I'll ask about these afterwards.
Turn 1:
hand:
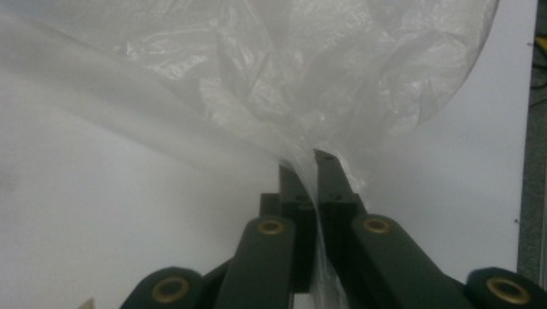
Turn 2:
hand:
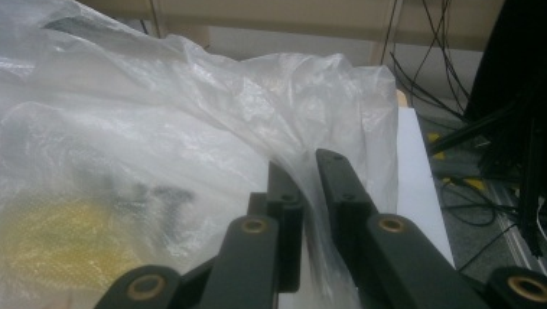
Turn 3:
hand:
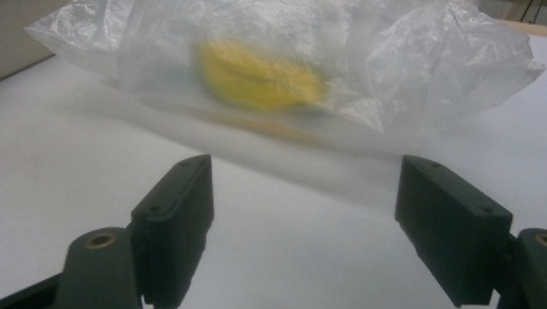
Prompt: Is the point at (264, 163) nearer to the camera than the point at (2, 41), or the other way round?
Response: the point at (264, 163)

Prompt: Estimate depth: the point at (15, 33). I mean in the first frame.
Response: 19.9 centimetres

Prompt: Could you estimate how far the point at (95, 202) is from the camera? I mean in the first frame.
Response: 15.8 centimetres

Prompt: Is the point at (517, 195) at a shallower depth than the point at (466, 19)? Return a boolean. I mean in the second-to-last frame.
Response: true

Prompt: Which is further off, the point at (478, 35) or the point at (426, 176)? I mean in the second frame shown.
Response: the point at (478, 35)

